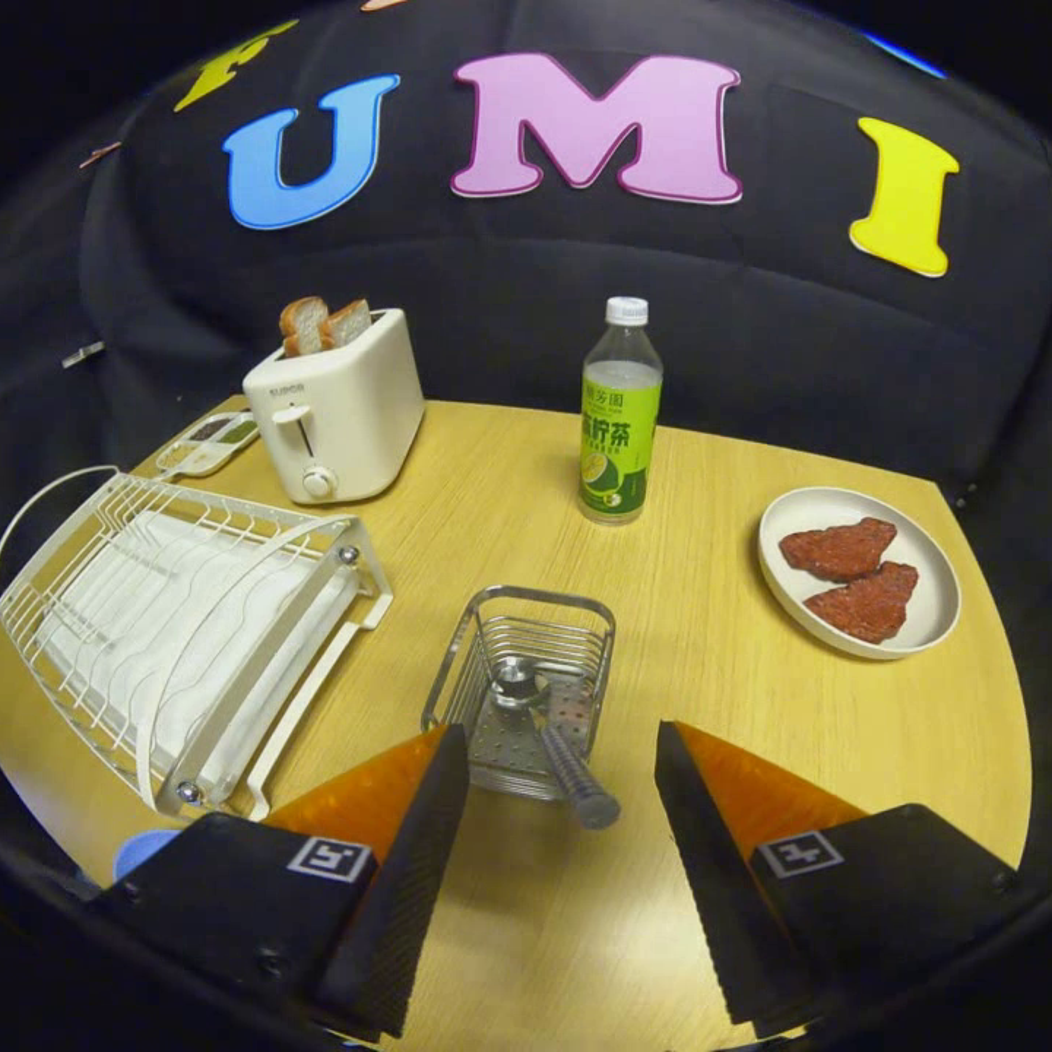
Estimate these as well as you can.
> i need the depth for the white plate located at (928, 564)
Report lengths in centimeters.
About 34.1 cm.
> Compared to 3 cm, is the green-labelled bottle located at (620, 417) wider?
Yes.
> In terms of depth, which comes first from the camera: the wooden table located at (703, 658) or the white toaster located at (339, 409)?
The wooden table sits closer.
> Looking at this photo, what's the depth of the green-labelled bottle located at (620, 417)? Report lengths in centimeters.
About 33.0 cm.
